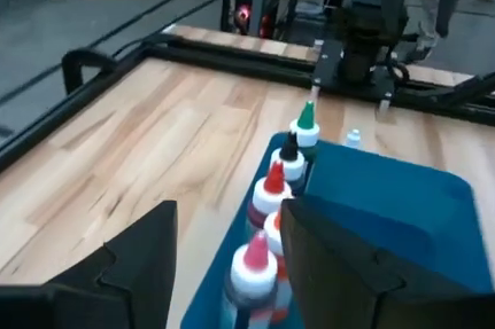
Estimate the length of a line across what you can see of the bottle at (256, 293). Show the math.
Real span ~ 3.1 cm
Endpoints: (224, 290), (275, 296)
Span in pixels = sqrt((275 - 224)**2 + (296 - 290)**2) = 51 px
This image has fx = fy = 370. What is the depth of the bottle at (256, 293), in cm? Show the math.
Depth = focal length * real span / span in pixels = 370 * 3.1 / 51 = 22.5 cm
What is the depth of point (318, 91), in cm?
59.3
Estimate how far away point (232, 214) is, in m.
0.388
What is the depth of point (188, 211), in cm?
38.9
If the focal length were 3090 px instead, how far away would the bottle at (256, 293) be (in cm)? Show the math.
Depth = focal length * real span / span in pixels = 3090 * 3.1 / 51 = 187.8 cm
